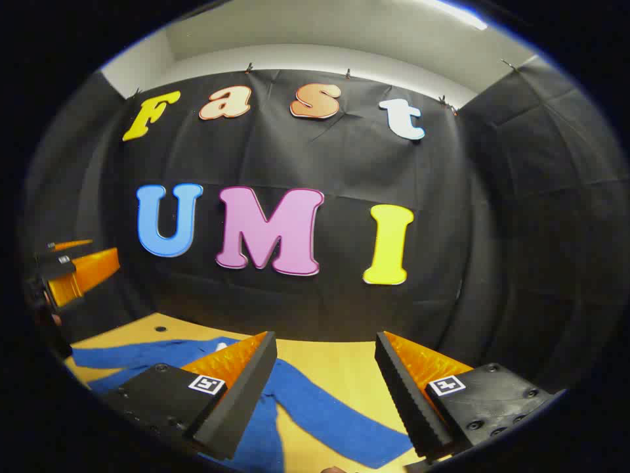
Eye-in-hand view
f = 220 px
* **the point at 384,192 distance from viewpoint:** 69.4 cm
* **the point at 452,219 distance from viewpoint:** 69.1 cm
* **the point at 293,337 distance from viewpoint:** 72.9 cm
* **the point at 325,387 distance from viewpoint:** 40.7 cm
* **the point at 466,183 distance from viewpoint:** 69.9 cm
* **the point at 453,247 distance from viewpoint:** 68.4 cm
